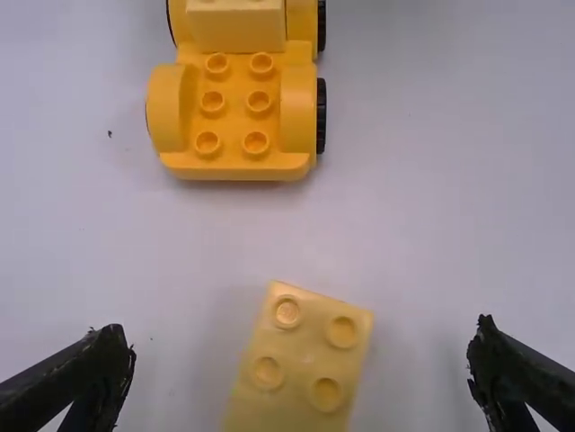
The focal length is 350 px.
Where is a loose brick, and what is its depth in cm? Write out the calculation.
Position in the image: (305, 364)
Edge pixels: (243, 354), (356, 386)
Span in the image = √((356 - 243)² + (386 - 354)²) = 117 px
True span ≈ 3.2 cm
Distance from the camera = focal length × true span / span in the image = 350 × 3.2 / 117 = 9.6 cm
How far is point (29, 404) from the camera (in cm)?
6.2
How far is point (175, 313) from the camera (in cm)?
12.1
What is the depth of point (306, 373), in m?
0.10
